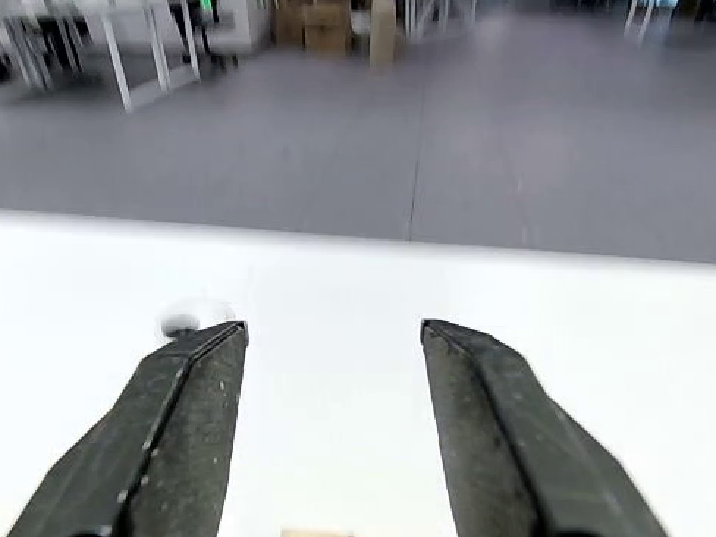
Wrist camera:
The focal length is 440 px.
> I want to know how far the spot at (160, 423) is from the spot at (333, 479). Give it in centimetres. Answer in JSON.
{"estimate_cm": 20.0}
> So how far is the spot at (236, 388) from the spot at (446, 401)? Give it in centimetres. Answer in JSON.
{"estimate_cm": 4.3}
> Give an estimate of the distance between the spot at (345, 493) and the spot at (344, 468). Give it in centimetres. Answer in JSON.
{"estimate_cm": 1.5}
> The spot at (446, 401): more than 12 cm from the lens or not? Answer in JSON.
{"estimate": false}
